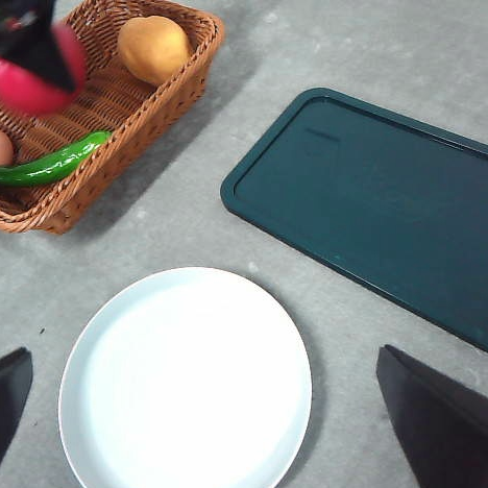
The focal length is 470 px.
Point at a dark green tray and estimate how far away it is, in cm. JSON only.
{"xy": [384, 209], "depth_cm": 38.8}
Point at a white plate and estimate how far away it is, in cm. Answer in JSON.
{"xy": [187, 387], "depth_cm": 34.9}
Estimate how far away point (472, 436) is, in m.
0.085
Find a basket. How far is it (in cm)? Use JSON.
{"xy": [145, 104], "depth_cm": 42.7}
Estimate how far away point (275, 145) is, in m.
0.448
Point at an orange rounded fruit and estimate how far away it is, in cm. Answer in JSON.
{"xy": [152, 47], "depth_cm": 46.0}
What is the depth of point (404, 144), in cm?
41.7
